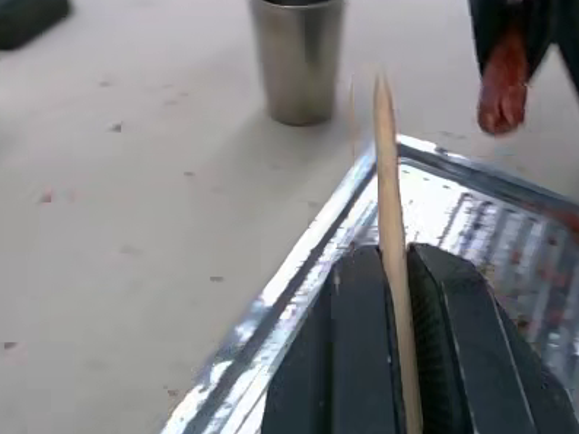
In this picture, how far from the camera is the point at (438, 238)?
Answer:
26.9 cm
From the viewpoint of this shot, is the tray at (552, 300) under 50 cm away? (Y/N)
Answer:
Y
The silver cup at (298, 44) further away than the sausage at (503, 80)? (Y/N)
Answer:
Y
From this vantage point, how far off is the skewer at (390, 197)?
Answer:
11.3 cm
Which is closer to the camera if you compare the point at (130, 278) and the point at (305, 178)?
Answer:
The point at (130, 278)
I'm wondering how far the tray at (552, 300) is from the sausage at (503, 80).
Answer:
9.6 cm
